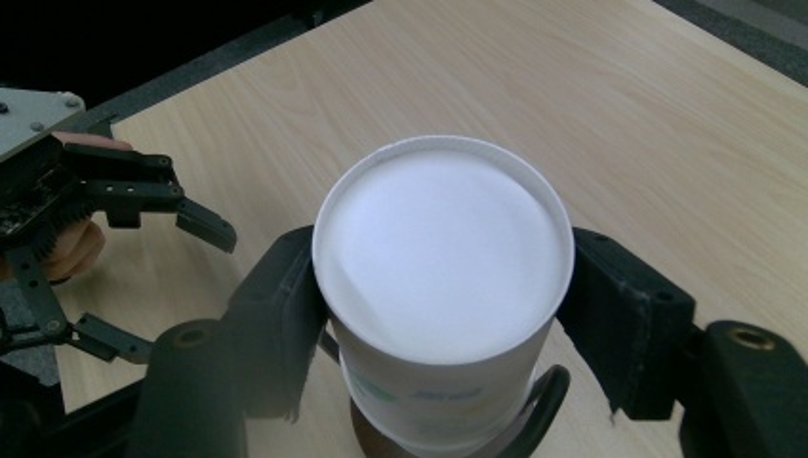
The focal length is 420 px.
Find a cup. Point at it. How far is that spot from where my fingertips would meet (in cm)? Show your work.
Where the fingertips would meet: at (436, 252), depth ≈ 11.2 cm
Cup: at (444, 245), depth ≈ 8.3 cm
Forward = object depth - fingertip depth = 8.3 - 11.2 = -2.9 cm
Right of the fingertips ≈ -0.1 cm
Down from the fingertips ≈ -0.3 cm
Straight-line distance = sqrt(forward^2 + right^2 + down^2) = sqrt((-2.9)^2 + (-0.1)^2 + (-0.3)^2) = 2.9 cm
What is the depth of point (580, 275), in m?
0.09
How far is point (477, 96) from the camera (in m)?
0.37
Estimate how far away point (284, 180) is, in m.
0.34
